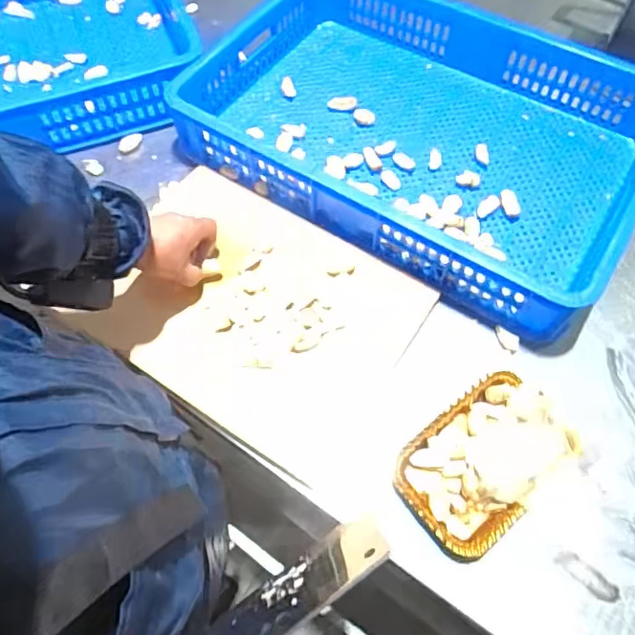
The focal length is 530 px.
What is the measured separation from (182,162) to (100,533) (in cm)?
58.6

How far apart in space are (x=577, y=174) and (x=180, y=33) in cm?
67.4

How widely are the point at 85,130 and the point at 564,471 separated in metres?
0.766

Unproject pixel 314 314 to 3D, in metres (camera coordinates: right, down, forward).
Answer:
(-0.004, -0.005, 0.624)

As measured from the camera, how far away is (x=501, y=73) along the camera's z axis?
0.804 metres

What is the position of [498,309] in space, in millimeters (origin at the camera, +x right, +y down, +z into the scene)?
(215, -10, 633)

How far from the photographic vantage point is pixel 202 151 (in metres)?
0.761

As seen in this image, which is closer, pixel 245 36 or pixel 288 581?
pixel 288 581

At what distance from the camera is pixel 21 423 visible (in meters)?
0.304

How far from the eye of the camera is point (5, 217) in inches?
14.27

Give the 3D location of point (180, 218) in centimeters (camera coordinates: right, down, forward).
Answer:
(-15.3, -11.1, 58.9)

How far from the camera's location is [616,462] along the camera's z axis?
0.533 m

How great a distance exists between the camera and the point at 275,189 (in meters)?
0.725

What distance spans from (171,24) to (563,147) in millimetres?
672

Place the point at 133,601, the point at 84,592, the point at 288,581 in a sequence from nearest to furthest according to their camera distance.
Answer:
the point at 84,592
the point at 133,601
the point at 288,581

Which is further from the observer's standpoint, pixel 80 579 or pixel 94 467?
pixel 94 467

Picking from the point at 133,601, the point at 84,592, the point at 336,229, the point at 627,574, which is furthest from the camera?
the point at 336,229

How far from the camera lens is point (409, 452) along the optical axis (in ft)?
1.826

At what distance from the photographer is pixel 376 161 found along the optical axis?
0.748 metres

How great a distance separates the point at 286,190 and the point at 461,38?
0.380 meters

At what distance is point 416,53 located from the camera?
0.862 metres

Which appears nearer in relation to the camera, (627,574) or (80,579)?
(80,579)

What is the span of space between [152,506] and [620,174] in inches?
28.17
